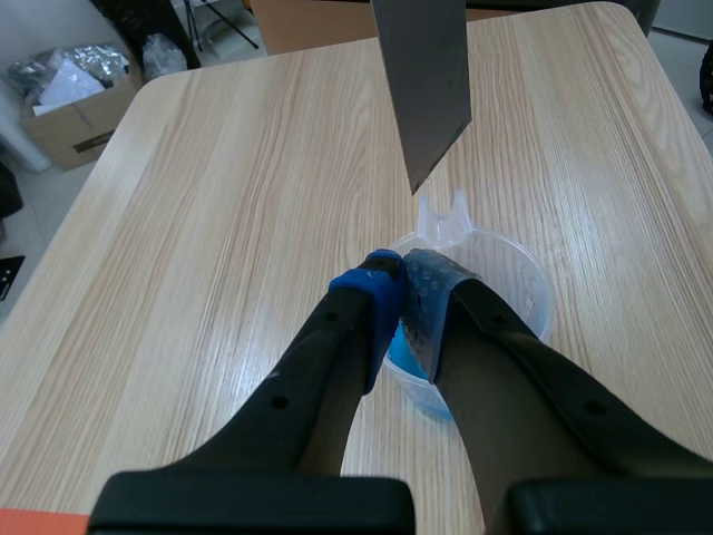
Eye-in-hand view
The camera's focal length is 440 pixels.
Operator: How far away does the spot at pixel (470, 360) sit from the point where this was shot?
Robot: 3.2 in
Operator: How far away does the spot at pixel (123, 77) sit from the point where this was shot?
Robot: 74.2 in
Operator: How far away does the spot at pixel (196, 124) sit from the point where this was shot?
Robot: 20.4 in
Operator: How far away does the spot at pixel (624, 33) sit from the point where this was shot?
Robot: 17.7 in
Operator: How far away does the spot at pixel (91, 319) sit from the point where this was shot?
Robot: 14.7 in
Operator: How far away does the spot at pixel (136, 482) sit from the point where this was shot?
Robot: 1.6 in
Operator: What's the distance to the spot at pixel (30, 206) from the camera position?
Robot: 72.6 in
